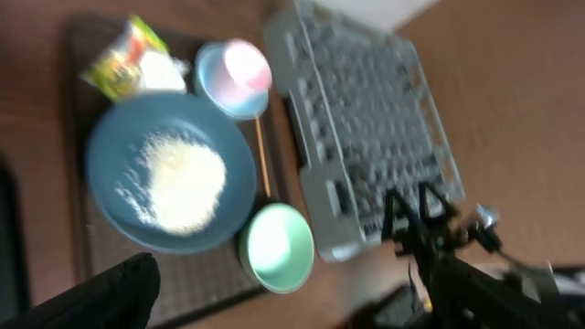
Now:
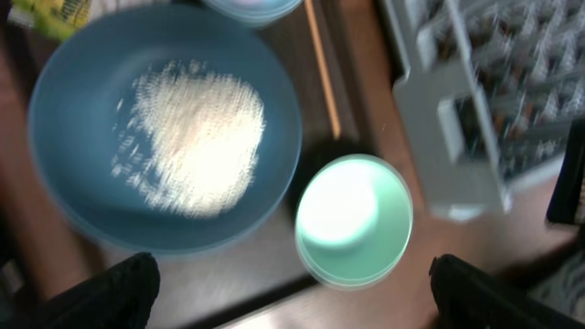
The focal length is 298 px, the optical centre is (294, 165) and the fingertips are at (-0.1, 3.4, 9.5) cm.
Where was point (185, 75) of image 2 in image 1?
[179, 137]
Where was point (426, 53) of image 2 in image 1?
[320, 154]
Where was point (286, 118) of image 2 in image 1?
[245, 176]
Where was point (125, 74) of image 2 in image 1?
[142, 129]
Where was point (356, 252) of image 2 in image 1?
[278, 275]
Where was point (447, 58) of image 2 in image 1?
[331, 159]
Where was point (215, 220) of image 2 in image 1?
[189, 238]
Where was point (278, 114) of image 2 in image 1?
[237, 174]
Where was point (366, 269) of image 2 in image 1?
[287, 283]
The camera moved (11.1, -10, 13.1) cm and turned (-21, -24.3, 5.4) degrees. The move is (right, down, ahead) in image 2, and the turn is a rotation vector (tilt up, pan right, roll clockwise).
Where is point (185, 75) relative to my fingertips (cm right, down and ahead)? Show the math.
Match in image 1: (179, 137)
Lens distortion: small
Corrected for the turn = (179, 137) rotated by (21, 24.3, -5.4) degrees = (300, 28)
Disparity in x = 300 − 185 = 115 px
Pixels from centre = 300 − 294 = 6 px
Depth = (focal length × move right − pixels from centre × move ahead) ÷ disparity = (298 × 11.1 − 6 × 13.1) ÷ 115 = (3307.8 − 78.6) ÷ 115 = 3229.2 ÷ 115 = 28.1 cm
Right of the camera = (x − centre x) × depth ÷ focal length = (185 − 294) × 28.1 ÷ 298 = -10.3 cm
Down from the camera = (y − centre y) × depth ÷ focal length = (75 − 165) × 28.1 ÷ 298 = -8.5 cm
From the fingertips = (right, down, depth) − fingertips = (-10.3, -8.5, 28.1) − (-0.1, 3.4, 9.5) = (-10.2, -11.9, 18.6) cm
Between the fingers? no
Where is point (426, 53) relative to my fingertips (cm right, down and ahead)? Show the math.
Match in image 1: (320, 154)
Lens distortion: small
Corrected for the turn = (320, 154) rotated by (21, 24.3, -5.4) degrees = (465, 15)
Disparity in x = 465 − 426 = 39 px
Pixels from centre = 465 − 294 = 171 px
Depth = (focal length × move right − pixels from centre × move ahead) ÷ disparity = (298 × 11.1 − 171 × 13.1) ÷ 39 = (3307.8 − 2240.1) ÷ 39 = 1067.7 ÷ 39 = 27.4 cm
Right of the camera = (x − centre x) × depth ÷ focal length = (426 − 294) × 27.4 ÷ 298 = 12.1 cm
Down from the camera = (y − centre y) × depth ÷ focal length = (53 − 165) × 27.4 ÷ 298 = -10.3 cm
From the fingertips = (right, down, depth) − fingertips = (12.1, -10.3, 27.4) − (-0.1, 3.4, 9.5) = (12.2, -13.7, 17.9) cm
Between the fingers? no
